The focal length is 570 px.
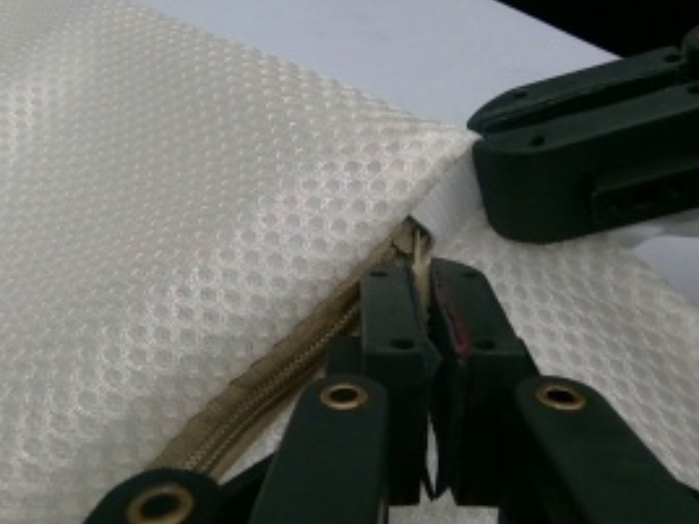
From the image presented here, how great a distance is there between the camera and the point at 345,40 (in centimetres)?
27.4

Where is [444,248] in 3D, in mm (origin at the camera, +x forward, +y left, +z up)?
(113, -19, 3)

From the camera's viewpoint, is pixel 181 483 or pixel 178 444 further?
pixel 178 444

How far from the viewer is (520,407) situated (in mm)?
65

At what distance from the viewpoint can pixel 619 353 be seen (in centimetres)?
11.5

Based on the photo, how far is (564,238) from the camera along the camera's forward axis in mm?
116

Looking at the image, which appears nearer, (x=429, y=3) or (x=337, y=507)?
(x=337, y=507)

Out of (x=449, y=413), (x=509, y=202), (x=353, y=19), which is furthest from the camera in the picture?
(x=353, y=19)

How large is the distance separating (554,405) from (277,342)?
0.047 m

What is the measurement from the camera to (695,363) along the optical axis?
11.2cm

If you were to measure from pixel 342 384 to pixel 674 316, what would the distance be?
0.260ft

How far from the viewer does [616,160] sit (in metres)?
0.104

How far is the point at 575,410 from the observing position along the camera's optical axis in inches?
2.49

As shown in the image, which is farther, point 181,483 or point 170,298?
point 170,298

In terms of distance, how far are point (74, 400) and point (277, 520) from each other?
53 mm

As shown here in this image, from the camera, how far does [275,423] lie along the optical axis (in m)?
0.101

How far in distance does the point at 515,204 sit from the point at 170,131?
8.5 centimetres

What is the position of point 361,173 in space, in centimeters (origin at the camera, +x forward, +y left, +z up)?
(10.0, -0.2, 1.6)

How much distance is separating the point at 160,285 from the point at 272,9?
0.227m

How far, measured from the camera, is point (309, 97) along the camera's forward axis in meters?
0.123

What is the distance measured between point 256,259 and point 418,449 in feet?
0.136

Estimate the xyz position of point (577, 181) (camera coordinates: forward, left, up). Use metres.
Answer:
(0.108, -0.044, 0.016)

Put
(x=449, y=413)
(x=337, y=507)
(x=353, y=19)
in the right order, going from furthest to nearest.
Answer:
(x=353, y=19) > (x=449, y=413) > (x=337, y=507)
